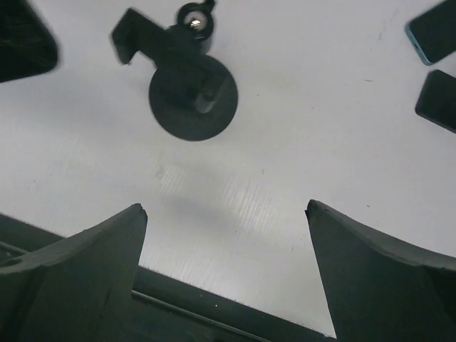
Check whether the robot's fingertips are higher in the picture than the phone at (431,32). No.
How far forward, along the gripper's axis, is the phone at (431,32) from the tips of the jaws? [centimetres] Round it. 32 centimetres.
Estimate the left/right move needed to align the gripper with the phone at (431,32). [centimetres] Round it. Right by 29 centimetres.
